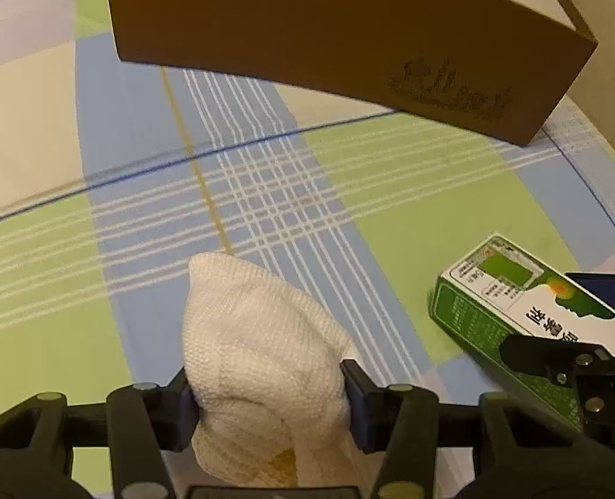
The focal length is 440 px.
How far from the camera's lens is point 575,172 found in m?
0.326

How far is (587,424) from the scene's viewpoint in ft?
0.394

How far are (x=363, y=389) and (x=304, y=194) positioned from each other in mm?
167

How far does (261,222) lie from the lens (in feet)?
0.827

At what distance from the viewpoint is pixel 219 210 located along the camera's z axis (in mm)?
252

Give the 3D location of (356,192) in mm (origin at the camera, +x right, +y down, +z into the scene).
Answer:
(31, -36, 274)

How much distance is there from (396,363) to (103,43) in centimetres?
33.6

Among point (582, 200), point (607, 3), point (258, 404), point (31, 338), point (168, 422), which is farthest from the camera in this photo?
point (607, 3)

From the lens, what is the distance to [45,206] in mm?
234

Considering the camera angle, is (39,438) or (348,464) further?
(348,464)

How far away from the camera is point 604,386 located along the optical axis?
0.131 m

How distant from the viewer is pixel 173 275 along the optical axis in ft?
0.744

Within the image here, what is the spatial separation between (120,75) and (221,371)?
273 millimetres

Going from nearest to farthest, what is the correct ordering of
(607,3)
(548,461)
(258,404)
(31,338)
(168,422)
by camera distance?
(548,461) → (168,422) → (258,404) → (31,338) → (607,3)

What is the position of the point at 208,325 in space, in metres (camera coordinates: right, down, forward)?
(-0.030, 0.024, 0.131)

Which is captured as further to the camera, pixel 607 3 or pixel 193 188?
pixel 607 3

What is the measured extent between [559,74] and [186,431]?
1.027ft

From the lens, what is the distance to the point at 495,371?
0.741ft

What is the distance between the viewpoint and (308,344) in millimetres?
136

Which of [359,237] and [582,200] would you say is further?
[582,200]

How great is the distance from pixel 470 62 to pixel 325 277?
0.588 feet

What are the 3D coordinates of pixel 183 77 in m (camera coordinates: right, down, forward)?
(-0.091, -0.130, 0.304)

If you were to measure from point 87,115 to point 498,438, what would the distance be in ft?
1.008
